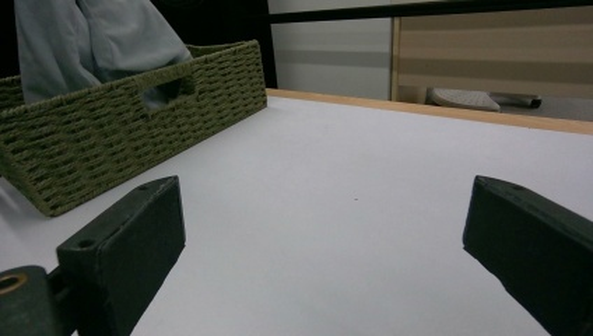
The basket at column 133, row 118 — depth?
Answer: The camera is 381 millimetres from the basket at column 133, row 118.
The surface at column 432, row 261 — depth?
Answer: The camera is 226 millimetres from the surface at column 432, row 261.
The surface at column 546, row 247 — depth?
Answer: The camera is 71 millimetres from the surface at column 546, row 247.
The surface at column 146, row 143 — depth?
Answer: The camera is 400 millimetres from the surface at column 146, row 143.
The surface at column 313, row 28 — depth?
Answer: The camera is 1649 millimetres from the surface at column 313, row 28.
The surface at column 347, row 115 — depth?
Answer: The camera is 492 millimetres from the surface at column 347, row 115.
